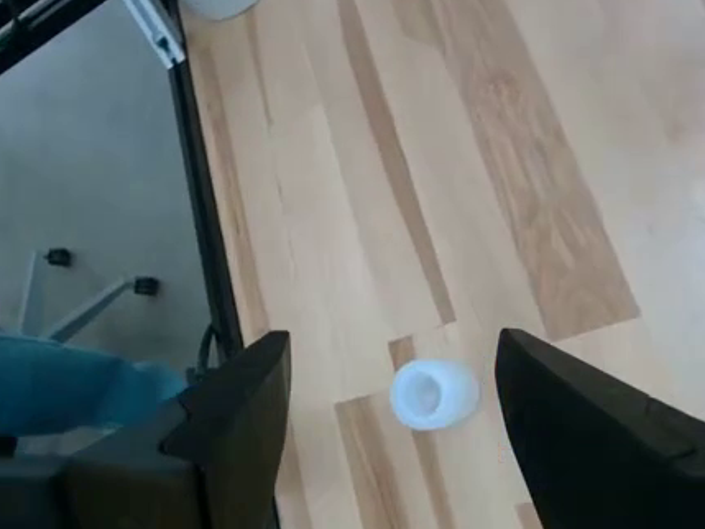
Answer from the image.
**Question:** I'm trying to figure out if the spot at column 79, row 294 or the spot at column 508, row 516 is closer to the camera. Which?
**Answer:** the spot at column 508, row 516

**Question:** Looking at this photo, is the spot at column 155, row 127 or the spot at column 373, row 281 farther from where the picture was taken?
**Answer:** the spot at column 155, row 127

**Question:** Give the depth of the spot at column 571, row 10 relative to the camera.
**Answer:** 31.2 cm

**Question:** Next, the distance between the spot at column 508, row 516 and the spot at column 571, row 10.
**Answer:** 28.7 cm

